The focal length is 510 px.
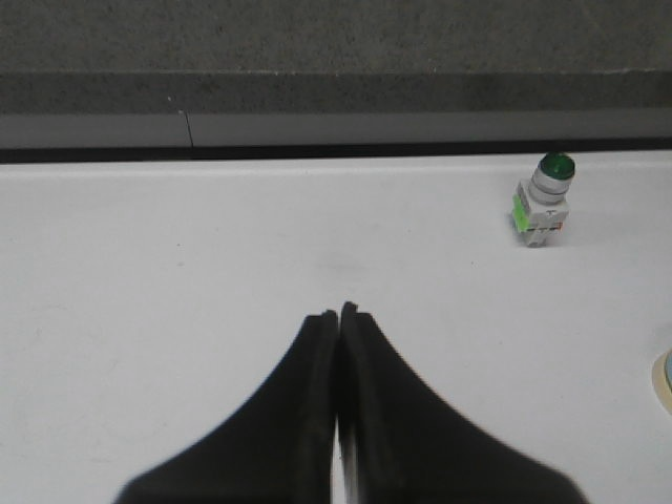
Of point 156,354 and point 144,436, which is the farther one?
point 156,354

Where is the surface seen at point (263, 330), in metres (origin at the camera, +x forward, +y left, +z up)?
(0.374, 0.054, -0.074)

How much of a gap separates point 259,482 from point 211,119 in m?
0.432

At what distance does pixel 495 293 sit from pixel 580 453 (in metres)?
0.122

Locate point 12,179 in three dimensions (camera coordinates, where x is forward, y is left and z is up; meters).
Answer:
(0.453, 0.283, 0.043)

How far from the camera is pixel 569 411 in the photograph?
1.136 feet

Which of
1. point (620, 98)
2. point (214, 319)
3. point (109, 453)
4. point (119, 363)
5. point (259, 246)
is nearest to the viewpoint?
point (109, 453)

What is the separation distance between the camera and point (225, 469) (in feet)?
0.196

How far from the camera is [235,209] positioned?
446 mm

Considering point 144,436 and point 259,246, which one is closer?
point 144,436

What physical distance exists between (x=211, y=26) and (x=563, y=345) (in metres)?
0.384

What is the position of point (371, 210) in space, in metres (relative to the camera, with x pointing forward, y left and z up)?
(0.453, -0.030, 0.016)

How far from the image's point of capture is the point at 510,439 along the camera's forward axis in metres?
0.333

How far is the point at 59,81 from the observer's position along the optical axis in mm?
401

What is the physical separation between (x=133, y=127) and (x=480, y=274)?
0.323 metres

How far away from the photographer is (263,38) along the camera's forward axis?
0.442 m

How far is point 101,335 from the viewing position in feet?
1.195

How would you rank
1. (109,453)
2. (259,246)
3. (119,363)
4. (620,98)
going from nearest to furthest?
(109,453) → (119,363) → (259,246) → (620,98)

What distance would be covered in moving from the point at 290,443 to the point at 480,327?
0.340 metres

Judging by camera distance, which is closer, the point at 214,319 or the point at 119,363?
the point at 119,363

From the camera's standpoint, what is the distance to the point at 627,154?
513mm

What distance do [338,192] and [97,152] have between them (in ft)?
0.740

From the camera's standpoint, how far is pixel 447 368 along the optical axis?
14.27 inches
